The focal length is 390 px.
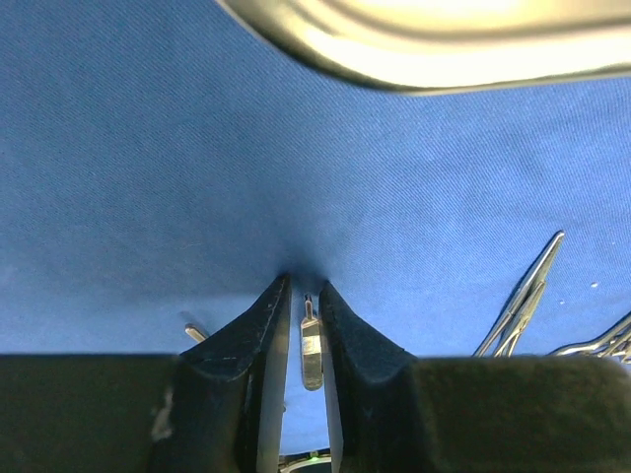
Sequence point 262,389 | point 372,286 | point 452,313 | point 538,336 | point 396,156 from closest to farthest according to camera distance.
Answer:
point 262,389
point 396,156
point 372,286
point 452,313
point 538,336

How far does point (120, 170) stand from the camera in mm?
96

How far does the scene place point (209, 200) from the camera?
106 mm

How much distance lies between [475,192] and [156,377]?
0.109 meters

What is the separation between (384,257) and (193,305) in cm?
7.2

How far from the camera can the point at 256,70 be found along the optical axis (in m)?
0.081

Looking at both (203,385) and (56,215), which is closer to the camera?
(203,385)

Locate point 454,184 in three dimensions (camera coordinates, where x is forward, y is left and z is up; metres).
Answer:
(0.113, -0.043, 0.016)

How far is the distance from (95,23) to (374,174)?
0.071 m

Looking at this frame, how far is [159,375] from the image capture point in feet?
0.109

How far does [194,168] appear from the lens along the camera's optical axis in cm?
9.8

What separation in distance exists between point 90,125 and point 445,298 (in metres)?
0.139

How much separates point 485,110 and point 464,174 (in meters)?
0.020

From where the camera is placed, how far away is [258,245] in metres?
0.123

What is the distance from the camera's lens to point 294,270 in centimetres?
13.5

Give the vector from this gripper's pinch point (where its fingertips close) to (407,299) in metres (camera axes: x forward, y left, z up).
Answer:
(0.009, -0.043, -0.006)

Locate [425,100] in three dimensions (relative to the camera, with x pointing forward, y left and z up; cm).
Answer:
(9.2, -2.8, 3.3)

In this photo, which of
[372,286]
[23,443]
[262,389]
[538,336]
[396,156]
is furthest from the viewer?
[538,336]

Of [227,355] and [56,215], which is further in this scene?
[56,215]

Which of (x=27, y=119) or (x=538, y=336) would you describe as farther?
(x=538, y=336)

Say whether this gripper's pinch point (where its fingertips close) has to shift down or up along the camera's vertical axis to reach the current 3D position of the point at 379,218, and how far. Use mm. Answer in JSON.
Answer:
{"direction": "up", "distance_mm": 25}

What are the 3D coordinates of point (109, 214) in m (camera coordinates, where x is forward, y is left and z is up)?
(0.106, 0.054, 0.007)

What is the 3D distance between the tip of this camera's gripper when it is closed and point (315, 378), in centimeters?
8.6

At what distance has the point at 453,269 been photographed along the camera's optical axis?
0.146 m

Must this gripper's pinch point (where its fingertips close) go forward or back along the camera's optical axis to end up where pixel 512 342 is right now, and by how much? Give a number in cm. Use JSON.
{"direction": "forward", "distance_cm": 4.8}

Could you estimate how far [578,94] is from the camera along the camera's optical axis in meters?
0.095

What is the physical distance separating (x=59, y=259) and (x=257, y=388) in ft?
0.288
